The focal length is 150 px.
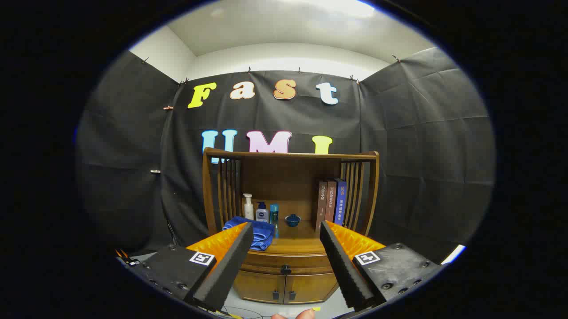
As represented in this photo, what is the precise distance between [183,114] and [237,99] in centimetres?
56.2

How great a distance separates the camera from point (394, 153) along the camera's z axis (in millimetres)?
817

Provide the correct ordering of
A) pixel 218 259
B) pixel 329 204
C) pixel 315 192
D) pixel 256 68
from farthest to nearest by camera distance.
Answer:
pixel 256 68, pixel 315 192, pixel 329 204, pixel 218 259

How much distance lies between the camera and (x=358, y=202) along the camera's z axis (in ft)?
1.592

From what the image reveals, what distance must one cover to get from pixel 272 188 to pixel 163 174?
1050mm

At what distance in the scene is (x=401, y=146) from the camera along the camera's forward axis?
0.756m

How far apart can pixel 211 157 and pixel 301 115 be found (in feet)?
2.876

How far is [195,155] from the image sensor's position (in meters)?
1.023

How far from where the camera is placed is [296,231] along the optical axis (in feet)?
1.902

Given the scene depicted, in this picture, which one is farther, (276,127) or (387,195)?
(276,127)

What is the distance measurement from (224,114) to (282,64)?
90.7cm

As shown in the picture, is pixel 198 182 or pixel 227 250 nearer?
pixel 227 250

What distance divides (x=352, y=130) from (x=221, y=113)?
1.135 metres

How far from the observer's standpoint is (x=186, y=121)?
3.387 feet

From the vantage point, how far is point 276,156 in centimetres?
40.5

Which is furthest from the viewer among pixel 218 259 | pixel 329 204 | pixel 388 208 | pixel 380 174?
pixel 380 174

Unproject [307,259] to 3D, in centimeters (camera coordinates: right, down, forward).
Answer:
(6.5, 35.9, 38.3)

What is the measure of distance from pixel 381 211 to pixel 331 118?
0.932 meters

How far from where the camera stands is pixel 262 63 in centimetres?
119.7

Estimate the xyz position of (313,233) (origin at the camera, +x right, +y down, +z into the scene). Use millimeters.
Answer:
(111, 339, 563)

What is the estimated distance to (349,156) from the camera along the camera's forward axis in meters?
0.398

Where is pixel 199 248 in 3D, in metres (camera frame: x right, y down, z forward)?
(-0.065, 0.071, 0.075)

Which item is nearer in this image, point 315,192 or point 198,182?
point 315,192
